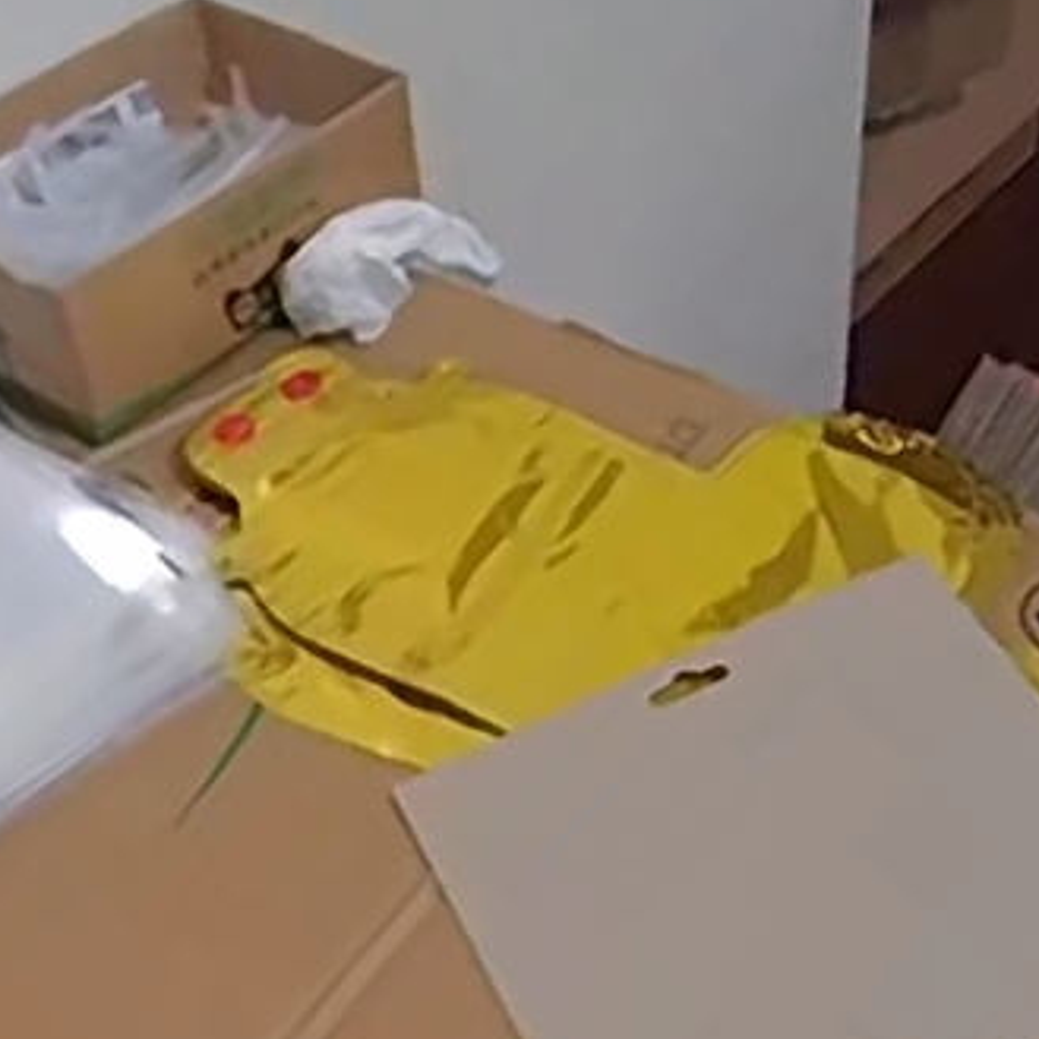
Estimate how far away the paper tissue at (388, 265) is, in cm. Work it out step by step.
Endpoints: (284, 318), (475, 227)
Physical size ≈ 8.5 cm
Apparent size = √((475 - 284)² + (318 - 227)²) = 212 px
Focal length ≈ 1920 px
Distance = focal length × physical size / apparent size = 1920 × 8.5 / 212 = 77.0 cm
